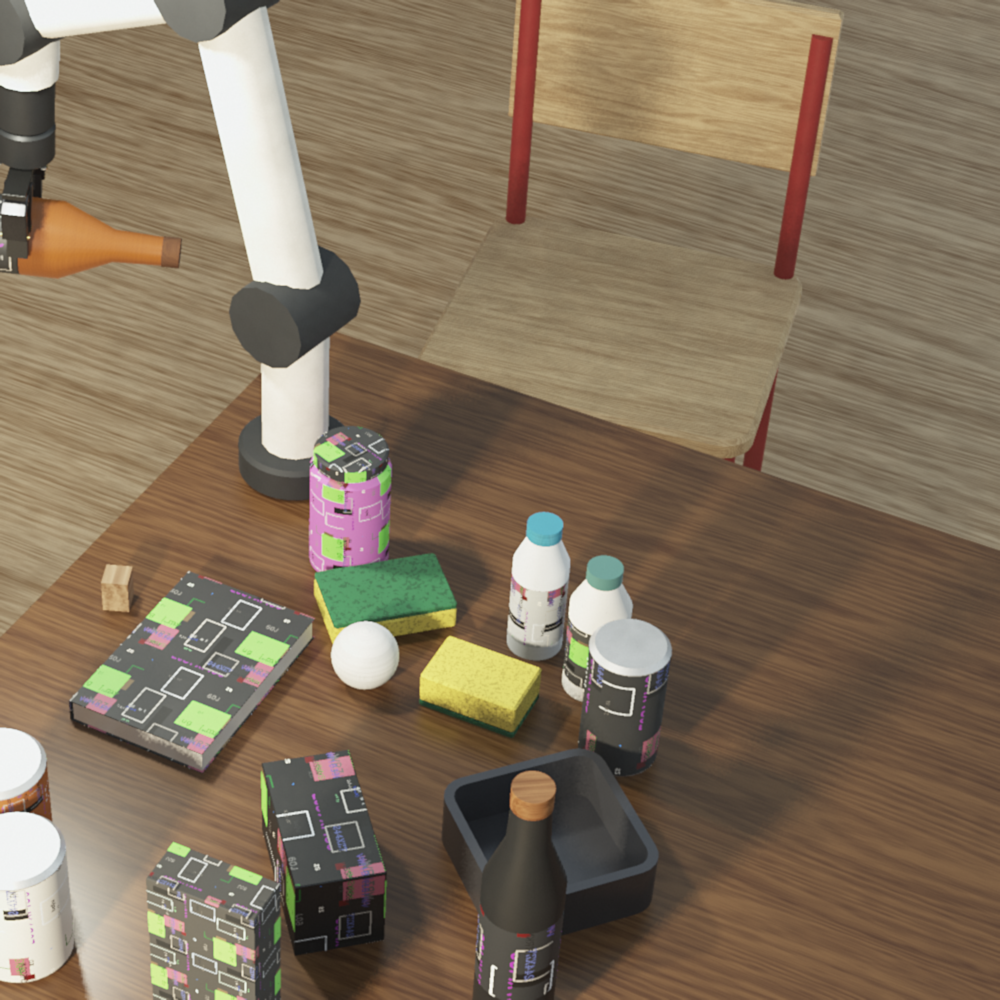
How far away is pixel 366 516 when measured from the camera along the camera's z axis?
1973 millimetres

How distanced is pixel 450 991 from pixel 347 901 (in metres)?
0.102

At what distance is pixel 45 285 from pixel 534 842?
7.982 feet

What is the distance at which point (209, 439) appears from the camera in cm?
217.3

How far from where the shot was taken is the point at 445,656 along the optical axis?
190.7 centimetres

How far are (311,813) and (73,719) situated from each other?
27.5cm

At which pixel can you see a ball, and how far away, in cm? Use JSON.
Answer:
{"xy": [365, 655], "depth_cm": 188.4}

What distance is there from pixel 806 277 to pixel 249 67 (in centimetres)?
216.6

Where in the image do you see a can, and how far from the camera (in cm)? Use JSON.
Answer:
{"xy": [625, 694], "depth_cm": 179.5}

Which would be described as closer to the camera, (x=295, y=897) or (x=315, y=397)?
(x=295, y=897)

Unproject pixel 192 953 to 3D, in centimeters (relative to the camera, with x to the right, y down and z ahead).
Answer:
(-20.7, 30.6, 152.7)

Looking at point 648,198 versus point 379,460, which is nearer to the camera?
point 379,460

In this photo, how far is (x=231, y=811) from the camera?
1.805 m

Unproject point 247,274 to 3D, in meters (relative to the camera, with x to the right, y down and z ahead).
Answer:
(-0.427, -0.381, 3.828)

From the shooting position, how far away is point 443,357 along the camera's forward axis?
288.9 centimetres

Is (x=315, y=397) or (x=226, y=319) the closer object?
(x=315, y=397)

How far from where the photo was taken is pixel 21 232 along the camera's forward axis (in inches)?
83.46

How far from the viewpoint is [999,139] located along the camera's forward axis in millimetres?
4333

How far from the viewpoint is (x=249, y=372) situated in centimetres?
361.4
